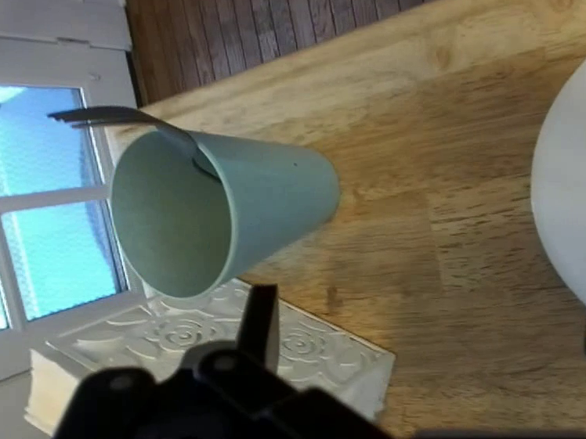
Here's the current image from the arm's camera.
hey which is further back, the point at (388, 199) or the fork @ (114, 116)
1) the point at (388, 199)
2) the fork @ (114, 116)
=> 1
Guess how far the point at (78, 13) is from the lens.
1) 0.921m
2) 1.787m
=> 2
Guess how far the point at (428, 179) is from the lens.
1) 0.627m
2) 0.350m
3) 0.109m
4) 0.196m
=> 2
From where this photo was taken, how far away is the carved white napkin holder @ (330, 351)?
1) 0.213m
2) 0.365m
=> 2
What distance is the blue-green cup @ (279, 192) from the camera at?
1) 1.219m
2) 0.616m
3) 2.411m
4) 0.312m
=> 4
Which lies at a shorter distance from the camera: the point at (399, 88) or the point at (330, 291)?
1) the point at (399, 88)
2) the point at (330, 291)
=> 1
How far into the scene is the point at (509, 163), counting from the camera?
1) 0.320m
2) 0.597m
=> 1
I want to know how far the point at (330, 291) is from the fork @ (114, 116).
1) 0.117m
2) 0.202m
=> 2
